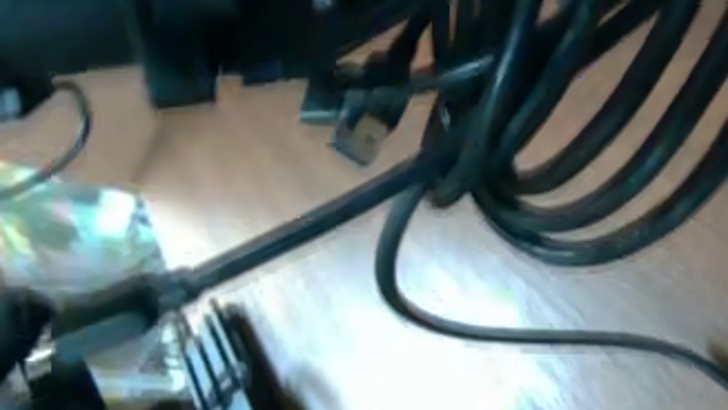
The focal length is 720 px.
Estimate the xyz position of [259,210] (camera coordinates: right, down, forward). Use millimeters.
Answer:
(-84, 4, 619)

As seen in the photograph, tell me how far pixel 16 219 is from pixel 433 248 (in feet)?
8.077

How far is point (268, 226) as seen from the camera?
0.600 m

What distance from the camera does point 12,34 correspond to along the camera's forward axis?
0.544 feet

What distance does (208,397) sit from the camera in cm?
54.8

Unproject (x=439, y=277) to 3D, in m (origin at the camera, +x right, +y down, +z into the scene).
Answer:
(0.044, 0.041, 0.411)

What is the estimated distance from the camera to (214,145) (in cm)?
73.4

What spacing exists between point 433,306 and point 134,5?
292 mm

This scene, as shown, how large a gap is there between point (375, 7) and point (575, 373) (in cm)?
20.7

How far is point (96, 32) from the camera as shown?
169 mm

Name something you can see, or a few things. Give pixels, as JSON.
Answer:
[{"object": "coil", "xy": [660, 36]}]

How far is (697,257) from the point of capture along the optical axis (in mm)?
280

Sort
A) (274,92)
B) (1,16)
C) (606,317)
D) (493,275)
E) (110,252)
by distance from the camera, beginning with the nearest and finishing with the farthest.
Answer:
(1,16)
(606,317)
(493,275)
(274,92)
(110,252)

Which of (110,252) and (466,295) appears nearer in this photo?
(466,295)

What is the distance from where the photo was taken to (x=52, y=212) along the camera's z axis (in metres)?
2.618

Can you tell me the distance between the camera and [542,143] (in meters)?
0.370

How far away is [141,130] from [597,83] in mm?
654

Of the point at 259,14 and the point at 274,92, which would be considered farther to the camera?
the point at 274,92
